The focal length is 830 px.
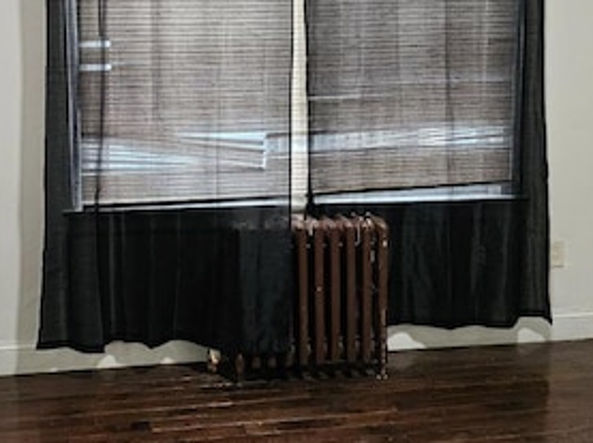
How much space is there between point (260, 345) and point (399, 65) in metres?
1.26

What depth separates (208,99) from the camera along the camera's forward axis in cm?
321

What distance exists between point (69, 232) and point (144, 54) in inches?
29.9

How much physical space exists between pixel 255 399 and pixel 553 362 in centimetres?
133

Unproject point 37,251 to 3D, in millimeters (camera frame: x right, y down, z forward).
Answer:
(-1058, 122, 3313)

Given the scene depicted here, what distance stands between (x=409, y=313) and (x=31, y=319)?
1.60 meters

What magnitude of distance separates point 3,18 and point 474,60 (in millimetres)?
1915

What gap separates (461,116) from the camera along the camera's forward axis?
138 inches

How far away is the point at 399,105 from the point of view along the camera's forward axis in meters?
3.42

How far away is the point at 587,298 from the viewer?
3981 mm

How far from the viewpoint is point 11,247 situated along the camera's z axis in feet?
10.8

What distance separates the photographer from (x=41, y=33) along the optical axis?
3111 mm

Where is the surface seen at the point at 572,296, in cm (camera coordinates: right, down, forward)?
(124, 33, 396)

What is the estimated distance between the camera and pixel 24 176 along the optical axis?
324 centimetres

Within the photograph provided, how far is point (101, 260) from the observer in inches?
128

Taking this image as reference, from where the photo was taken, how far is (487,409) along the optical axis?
326 centimetres

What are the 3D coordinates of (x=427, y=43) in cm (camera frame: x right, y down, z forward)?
(53, -73, 338)

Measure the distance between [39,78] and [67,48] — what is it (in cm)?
21
